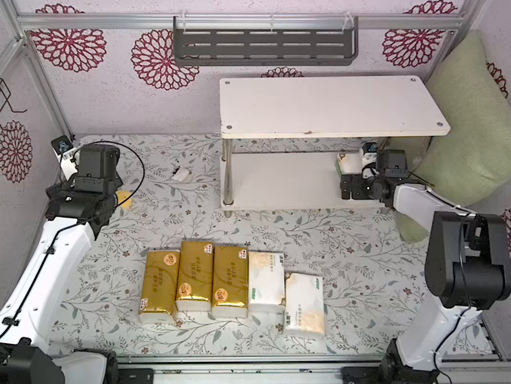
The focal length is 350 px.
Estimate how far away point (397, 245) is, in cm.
97.6
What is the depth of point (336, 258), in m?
0.951
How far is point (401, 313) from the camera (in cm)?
85.9
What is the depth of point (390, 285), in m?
0.903
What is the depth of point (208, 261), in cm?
87.3
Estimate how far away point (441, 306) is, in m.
0.538
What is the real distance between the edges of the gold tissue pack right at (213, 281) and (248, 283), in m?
0.082
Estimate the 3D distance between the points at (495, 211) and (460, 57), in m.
0.393
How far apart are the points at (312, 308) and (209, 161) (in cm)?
55.5
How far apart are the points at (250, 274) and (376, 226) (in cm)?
41.2
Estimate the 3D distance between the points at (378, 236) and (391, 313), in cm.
21.2
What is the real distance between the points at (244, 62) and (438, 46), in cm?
58.7
